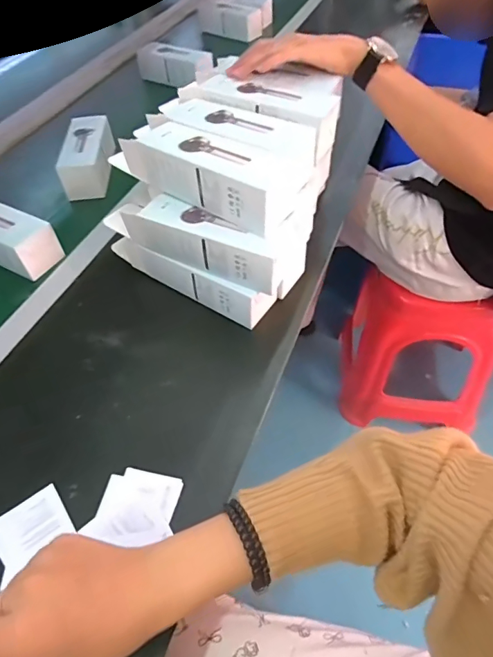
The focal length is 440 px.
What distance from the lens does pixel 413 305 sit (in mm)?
929

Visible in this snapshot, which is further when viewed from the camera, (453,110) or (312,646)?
(453,110)

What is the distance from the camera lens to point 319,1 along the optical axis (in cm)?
140.0

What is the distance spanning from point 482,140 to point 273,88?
0.834ft

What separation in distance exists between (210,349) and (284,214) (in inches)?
7.09

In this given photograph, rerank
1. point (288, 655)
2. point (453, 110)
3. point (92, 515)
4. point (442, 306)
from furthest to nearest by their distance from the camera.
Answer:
point (442, 306), point (453, 110), point (288, 655), point (92, 515)

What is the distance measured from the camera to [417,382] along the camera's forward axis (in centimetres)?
134.9

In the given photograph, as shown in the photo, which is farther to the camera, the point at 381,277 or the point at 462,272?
the point at 381,277

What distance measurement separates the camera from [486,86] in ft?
1.996

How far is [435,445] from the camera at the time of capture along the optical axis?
298 millimetres

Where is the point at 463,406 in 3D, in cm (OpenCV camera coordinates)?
(53.9, 19.5, 108.3)

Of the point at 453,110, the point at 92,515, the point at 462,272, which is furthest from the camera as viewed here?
the point at 462,272

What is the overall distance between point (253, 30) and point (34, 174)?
67.7 centimetres

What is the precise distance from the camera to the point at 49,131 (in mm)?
898

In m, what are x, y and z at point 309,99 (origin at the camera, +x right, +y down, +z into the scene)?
(0.073, -0.269, 0.511)

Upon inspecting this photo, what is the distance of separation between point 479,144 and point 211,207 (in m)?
0.324

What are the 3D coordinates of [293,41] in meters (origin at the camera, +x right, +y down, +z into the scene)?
(0.058, -0.355, 0.539)

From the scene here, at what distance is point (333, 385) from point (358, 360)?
0.173m

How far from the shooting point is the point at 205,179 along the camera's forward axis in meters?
0.438

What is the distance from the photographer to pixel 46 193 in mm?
916

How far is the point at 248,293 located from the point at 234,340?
71mm

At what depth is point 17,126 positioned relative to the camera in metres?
0.847

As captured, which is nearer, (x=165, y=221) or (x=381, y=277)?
(x=165, y=221)
